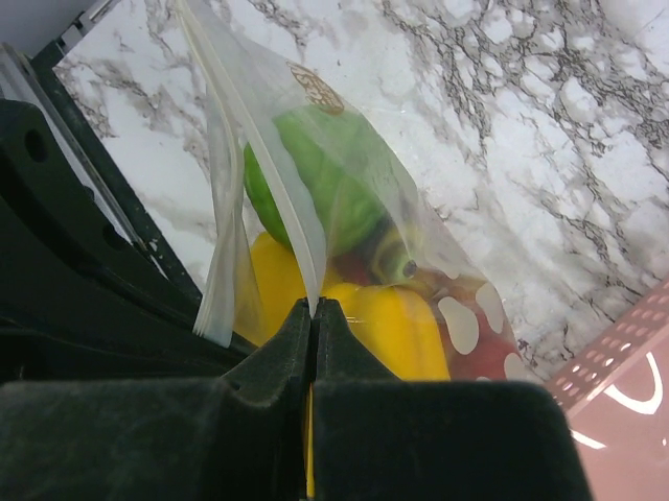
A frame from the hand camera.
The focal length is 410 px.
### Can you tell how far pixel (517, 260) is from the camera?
33.8 cm.

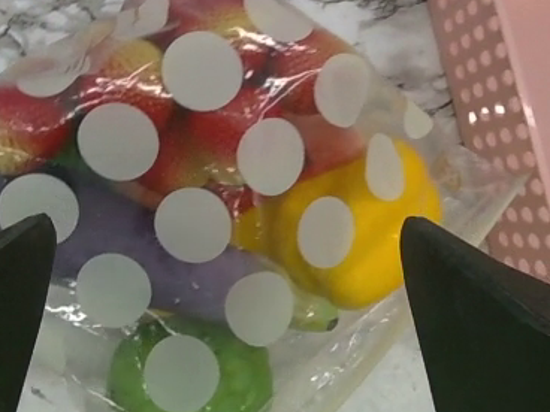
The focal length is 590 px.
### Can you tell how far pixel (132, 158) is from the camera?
21.5 cm.

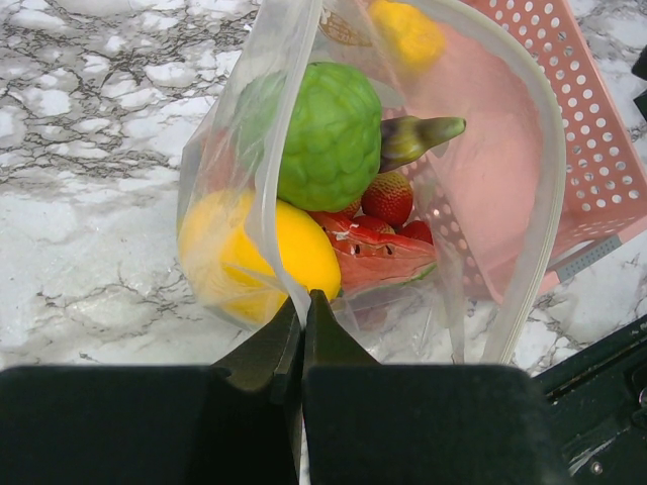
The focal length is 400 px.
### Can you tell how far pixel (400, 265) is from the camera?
22.5 cm.

